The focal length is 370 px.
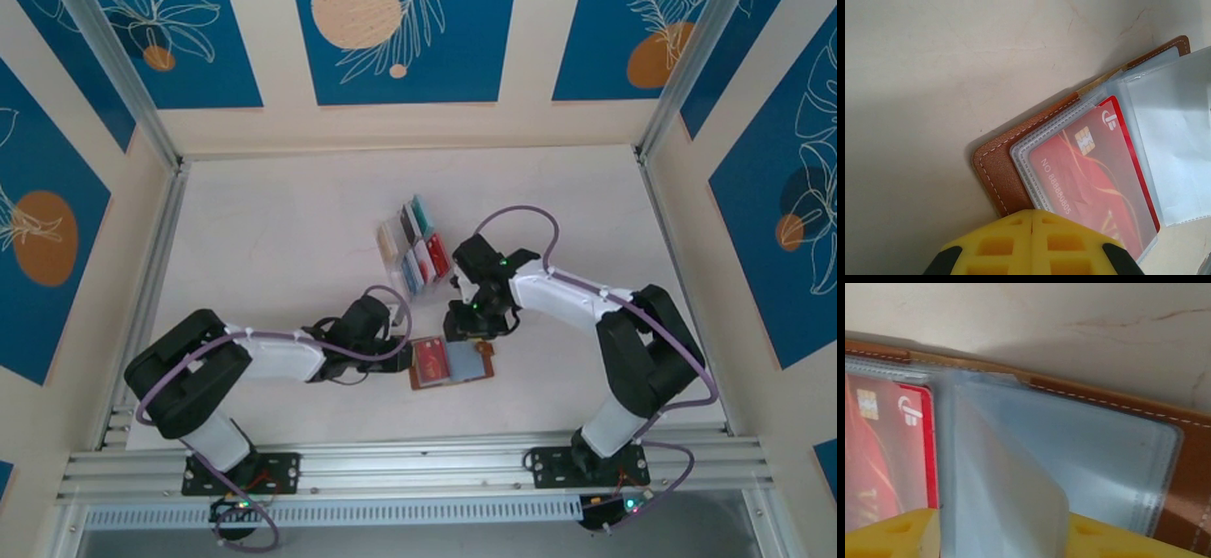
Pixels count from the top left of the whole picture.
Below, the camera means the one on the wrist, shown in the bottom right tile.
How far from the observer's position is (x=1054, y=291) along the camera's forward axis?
103 millimetres

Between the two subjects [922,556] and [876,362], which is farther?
[876,362]

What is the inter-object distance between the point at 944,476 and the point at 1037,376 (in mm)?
50

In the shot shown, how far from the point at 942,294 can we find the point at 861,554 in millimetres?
78

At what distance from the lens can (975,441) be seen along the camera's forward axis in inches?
4.60

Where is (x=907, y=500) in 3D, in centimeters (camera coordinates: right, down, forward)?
(-4.6, 3.1, 13.9)

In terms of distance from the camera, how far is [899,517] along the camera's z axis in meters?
0.082

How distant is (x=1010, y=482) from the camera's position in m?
0.105

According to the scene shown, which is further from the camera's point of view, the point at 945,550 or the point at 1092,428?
the point at 945,550

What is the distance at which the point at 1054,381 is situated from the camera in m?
0.112

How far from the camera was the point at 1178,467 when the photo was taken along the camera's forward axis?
0.109 metres

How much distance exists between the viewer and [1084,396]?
11.0 centimetres

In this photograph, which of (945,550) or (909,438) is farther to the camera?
(945,550)

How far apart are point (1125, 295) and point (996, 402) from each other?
0.159 feet

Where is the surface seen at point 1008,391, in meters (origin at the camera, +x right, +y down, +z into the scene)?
(-0.006, -0.009, 0.113)

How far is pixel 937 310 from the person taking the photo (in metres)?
0.114

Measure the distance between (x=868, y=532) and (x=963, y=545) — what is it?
0.068 m
